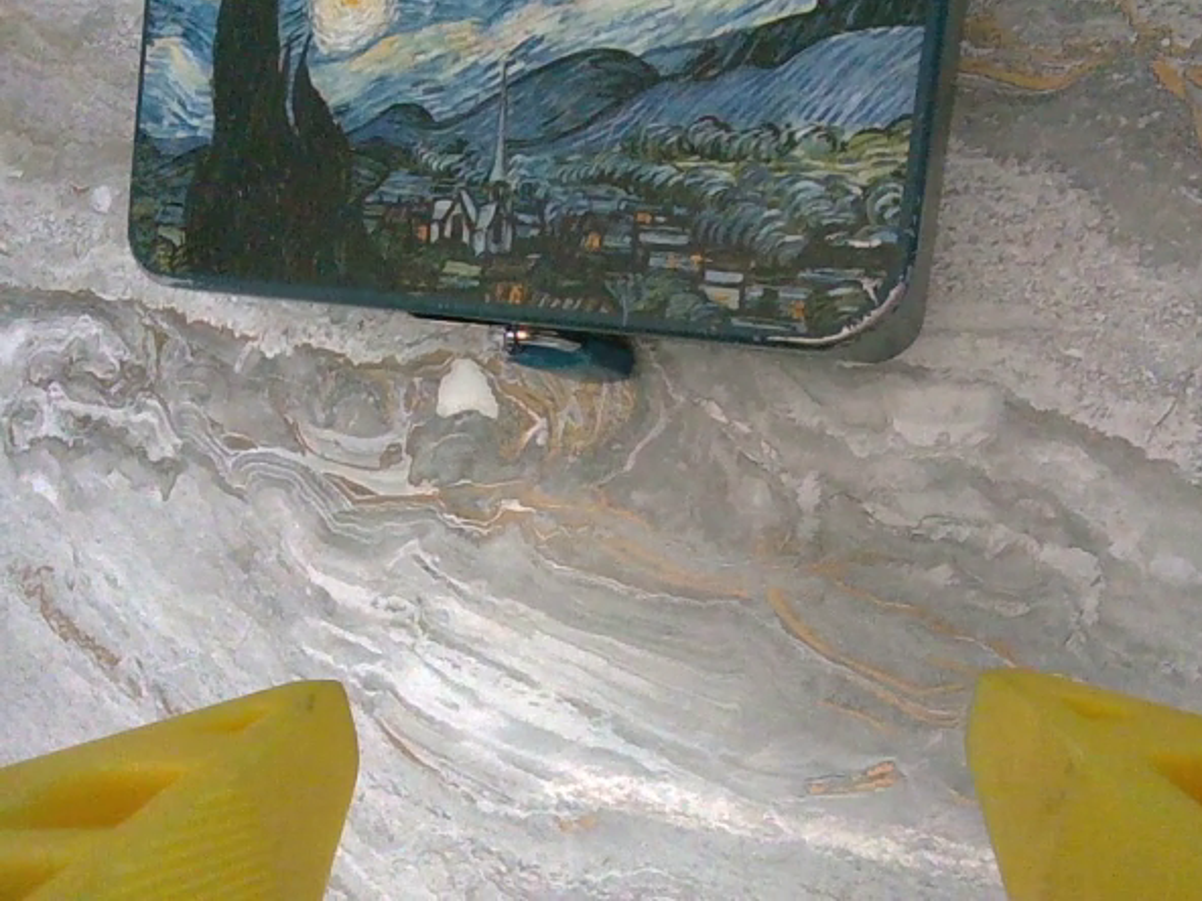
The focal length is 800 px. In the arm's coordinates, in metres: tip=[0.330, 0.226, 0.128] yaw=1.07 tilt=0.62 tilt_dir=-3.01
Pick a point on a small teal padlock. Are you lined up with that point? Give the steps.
Small teal padlock: at (569, 354)
Where the gripper would land, going straight down: (836, 575)
Offset right in the picture ≈ -0.056 m
Offset up in the picture ≈ 0.055 m
Picture right, in the arm's axes = (cos(yaw), sin(yaw)) = (cos(1.07), sin(1.07)) = (0.480, 0.877)
Picture up, in the arm's axes = (-sin(yaw), cos(yaw)) = (-0.877, 0.480)
Move = offset right × picture right + offset up × picture up = -0.056 × (0.480, 0.877) + 0.055 × (-0.877, 0.480) = (-0.075, -0.023) m
Target = tip + move = (0.330, 0.226) + (-0.075, -0.023) = (0.255, 0.203) m
Length of the move = √((-0.075)² + (-0.023)²) = 0.078 m
Lined up (within 0.02 m)? 0.078 ≥ 0.02, so no
